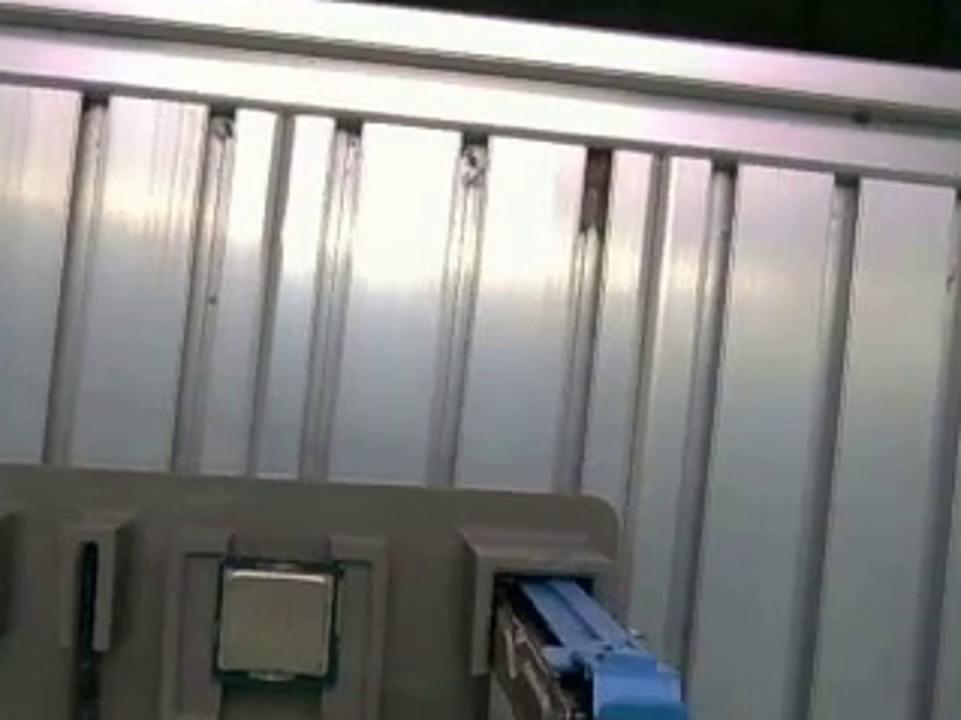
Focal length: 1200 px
Q1. Planning a pinch grasp on the square silver CPU chip at [278, 610]: how wide is it? Roughly is fine.
A1. 0.03 m

Q2. Depth reading at the square silver CPU chip at [278, 610]? Roughly is fine.
A2. 0.35 m

